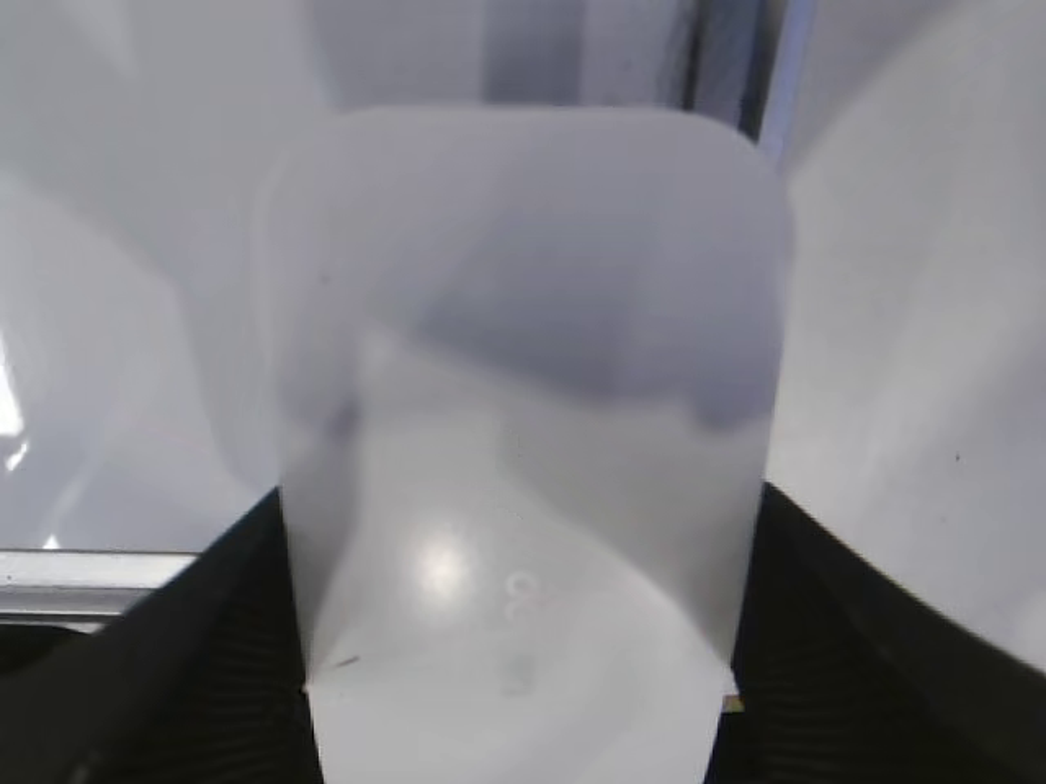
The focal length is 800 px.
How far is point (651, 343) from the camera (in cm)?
9.8
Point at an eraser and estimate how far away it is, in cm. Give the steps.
Position in the image: (523, 441)
Endpoints: (286, 445), (767, 445)
Span in pixels = 767 − 286 = 481 px
Actual span ≈ 6.1 cm
Distance = focal length × actual span ÷ span in pixels = 800 × 6.1 ÷ 481 = 10.1 cm
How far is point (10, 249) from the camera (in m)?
0.151
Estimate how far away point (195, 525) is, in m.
0.180
